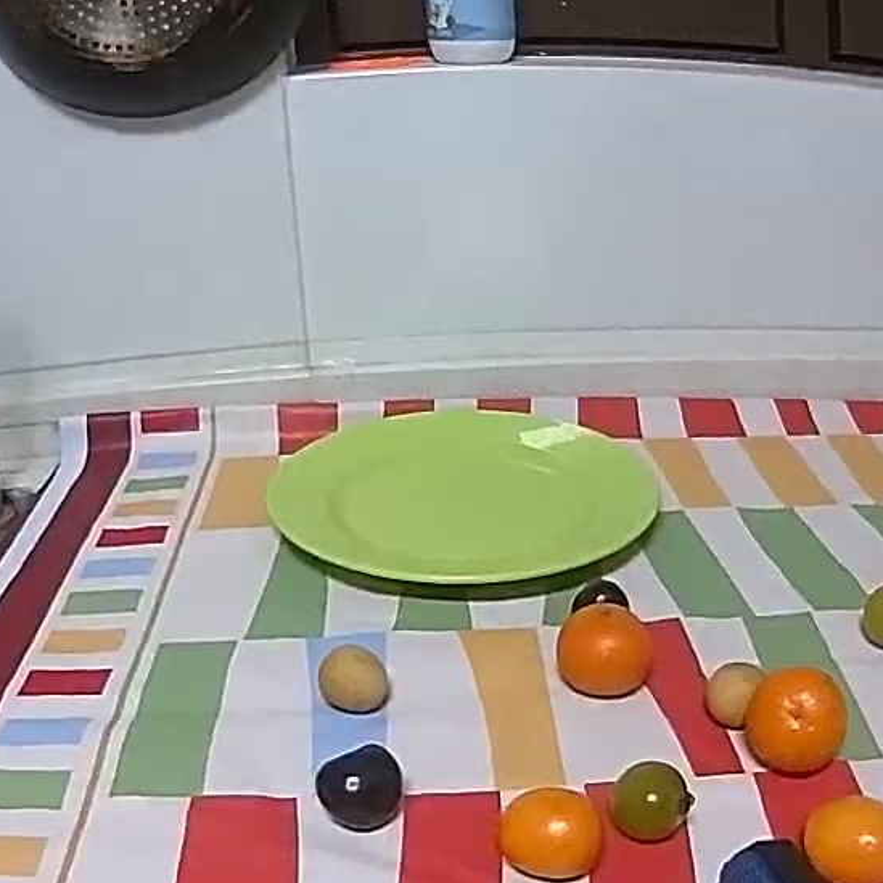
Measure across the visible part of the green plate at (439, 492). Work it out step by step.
Physical size: about 21.5 cm
Edge pixels: (269, 497), (657, 497)
Size in the image = 657 - 269 = 388 px
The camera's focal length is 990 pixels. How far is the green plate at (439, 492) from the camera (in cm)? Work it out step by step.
Depth = focal length * physical size / size in the image = 990 * 21.5 / 388 = 54.9 cm
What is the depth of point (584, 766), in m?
0.361
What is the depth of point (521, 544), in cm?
50.8
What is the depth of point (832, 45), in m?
0.594
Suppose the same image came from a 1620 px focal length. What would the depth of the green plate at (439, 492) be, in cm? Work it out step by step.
Depth = focal length * physical size / size in the image = 1620 * 21.5 / 388 = 89.8 cm
